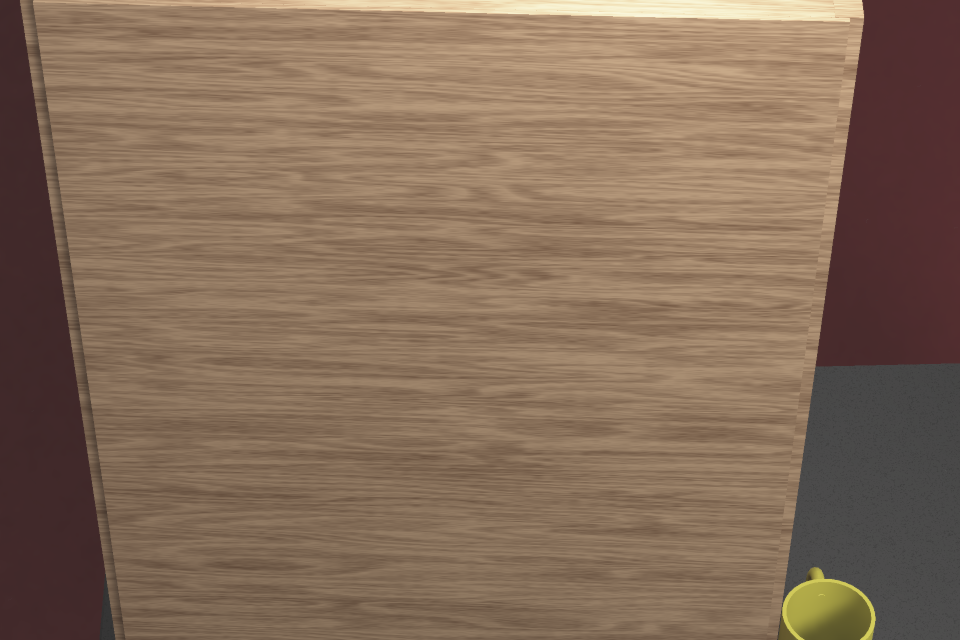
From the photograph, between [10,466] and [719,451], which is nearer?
[719,451]

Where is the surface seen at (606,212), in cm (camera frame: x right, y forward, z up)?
(7.9, 157.6, 6.7)

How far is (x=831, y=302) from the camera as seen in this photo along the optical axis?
3.159 metres

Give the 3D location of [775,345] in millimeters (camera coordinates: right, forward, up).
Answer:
(193, 1652, -17)

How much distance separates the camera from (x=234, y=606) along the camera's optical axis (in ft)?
6.090

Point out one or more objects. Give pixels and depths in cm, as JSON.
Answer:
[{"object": "mug", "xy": [826, 611], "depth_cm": 193.2}]

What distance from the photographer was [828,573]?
2042mm

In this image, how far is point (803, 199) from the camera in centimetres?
156.3

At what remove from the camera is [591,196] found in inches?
61.69

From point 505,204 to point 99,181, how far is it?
9.95 inches

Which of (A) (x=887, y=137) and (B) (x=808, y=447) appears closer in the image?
(B) (x=808, y=447)

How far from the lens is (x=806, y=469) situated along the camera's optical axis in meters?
2.123

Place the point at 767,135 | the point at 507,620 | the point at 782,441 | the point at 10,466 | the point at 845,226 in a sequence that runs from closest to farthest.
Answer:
the point at 767,135, the point at 782,441, the point at 507,620, the point at 10,466, the point at 845,226

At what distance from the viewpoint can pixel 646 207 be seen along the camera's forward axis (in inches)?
61.89

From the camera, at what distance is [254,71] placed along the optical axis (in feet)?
4.942

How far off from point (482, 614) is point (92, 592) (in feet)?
3.474

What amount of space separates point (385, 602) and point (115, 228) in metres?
0.398

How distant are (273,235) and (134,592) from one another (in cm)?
37.6
